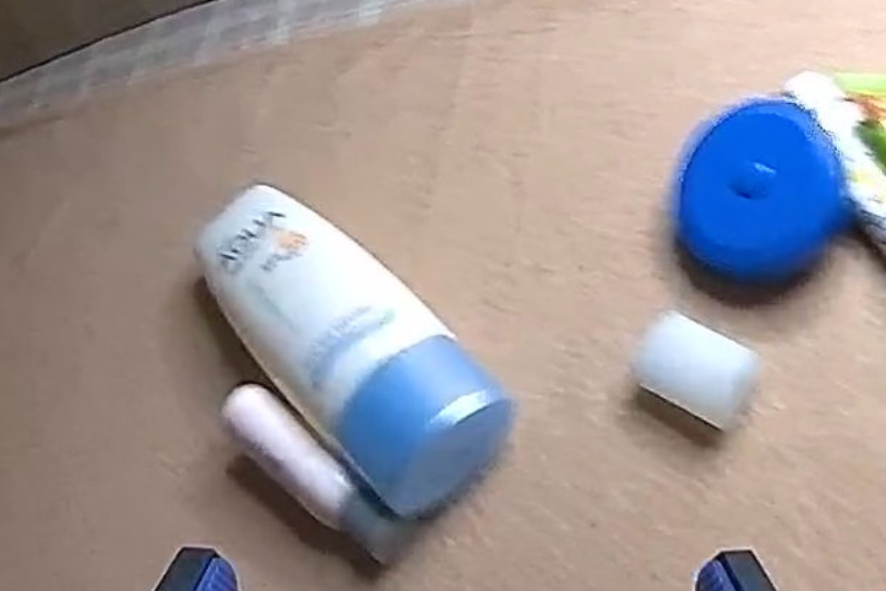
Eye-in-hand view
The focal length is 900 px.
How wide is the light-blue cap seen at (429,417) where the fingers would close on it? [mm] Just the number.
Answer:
41
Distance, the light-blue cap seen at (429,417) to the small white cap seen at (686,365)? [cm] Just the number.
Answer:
6.4
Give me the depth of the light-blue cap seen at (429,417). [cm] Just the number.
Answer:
22.0
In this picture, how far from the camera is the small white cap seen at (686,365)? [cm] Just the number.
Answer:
21.3
